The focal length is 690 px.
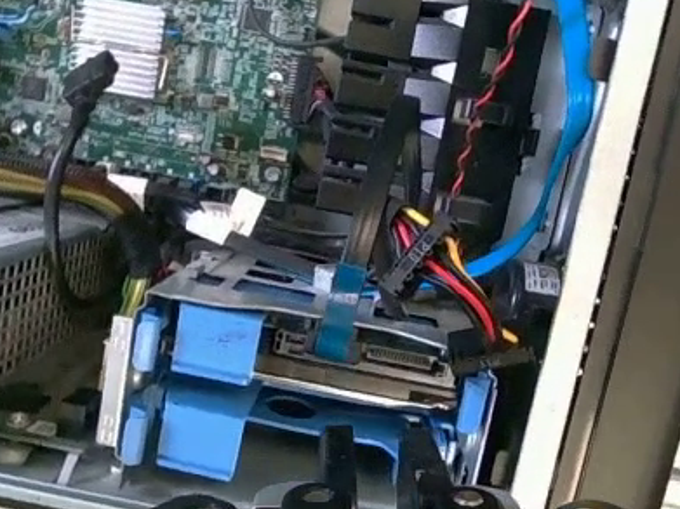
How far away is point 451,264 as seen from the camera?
17.3 centimetres

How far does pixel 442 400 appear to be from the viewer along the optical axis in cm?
22.1

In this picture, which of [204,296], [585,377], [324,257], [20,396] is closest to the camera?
[585,377]

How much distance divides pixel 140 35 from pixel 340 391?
210mm

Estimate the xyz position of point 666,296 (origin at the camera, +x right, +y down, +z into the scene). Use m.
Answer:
(0.092, 0.012, 0.194)

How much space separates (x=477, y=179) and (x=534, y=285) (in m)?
0.052

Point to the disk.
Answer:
[350,372]

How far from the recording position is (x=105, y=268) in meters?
0.331

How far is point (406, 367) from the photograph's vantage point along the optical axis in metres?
0.221

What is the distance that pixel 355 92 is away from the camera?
26.6 cm

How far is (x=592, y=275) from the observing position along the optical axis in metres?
0.195

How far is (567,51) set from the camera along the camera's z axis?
0.651 ft

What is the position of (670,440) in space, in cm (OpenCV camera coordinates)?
(9.8, 5.5, 20.3)

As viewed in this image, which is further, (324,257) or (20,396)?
(324,257)

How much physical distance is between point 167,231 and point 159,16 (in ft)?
0.361

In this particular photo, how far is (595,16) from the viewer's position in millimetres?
224

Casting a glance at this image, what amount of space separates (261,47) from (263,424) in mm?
184

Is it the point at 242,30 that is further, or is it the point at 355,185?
the point at 242,30
